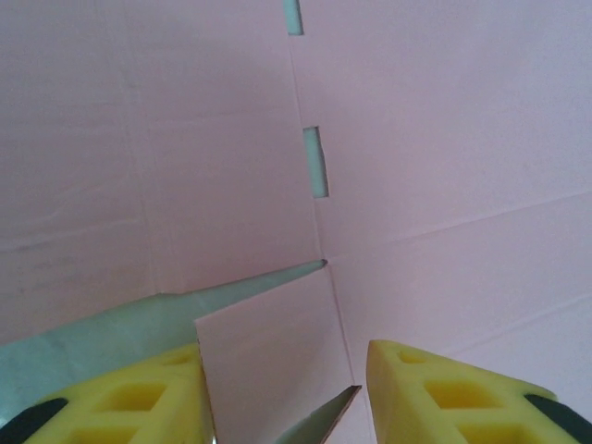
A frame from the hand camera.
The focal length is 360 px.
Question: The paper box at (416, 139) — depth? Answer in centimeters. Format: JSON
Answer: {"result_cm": 11.6}

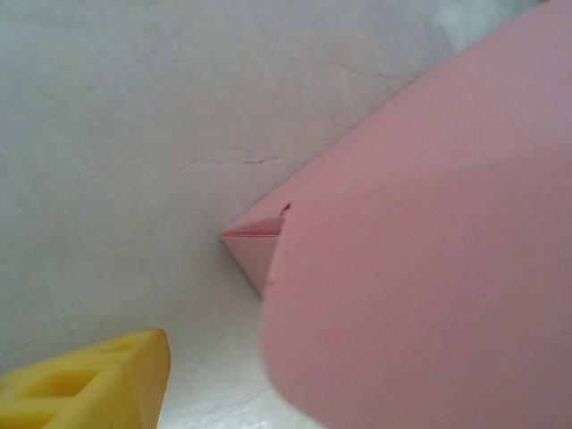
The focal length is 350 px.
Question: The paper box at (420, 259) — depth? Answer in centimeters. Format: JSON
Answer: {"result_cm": 6.4}

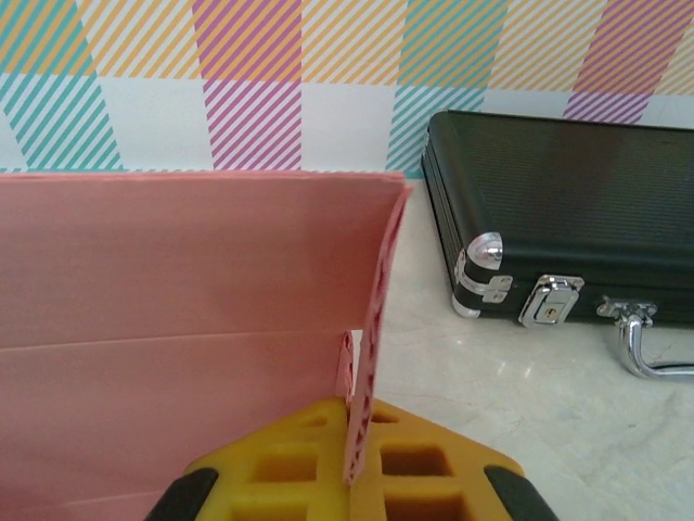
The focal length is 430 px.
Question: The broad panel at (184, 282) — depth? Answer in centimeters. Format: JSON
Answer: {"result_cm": 9.2}

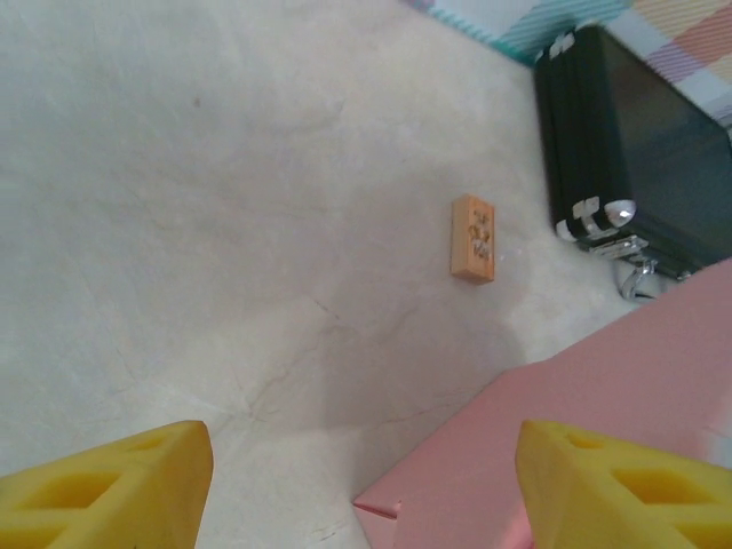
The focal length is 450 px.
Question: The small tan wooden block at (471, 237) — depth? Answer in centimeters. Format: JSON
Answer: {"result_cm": 31.2}

